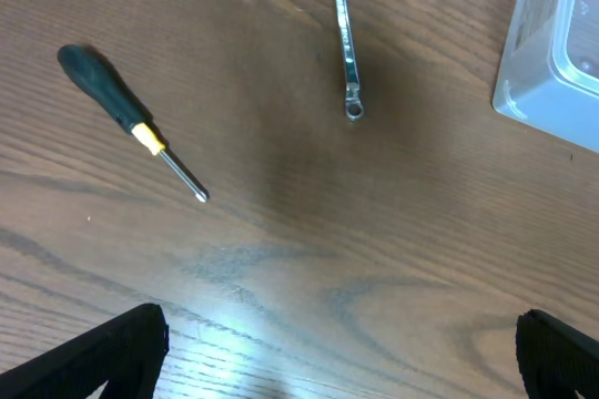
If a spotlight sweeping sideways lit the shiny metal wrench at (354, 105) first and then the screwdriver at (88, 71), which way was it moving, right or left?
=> left
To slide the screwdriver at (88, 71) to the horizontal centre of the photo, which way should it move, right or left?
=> right
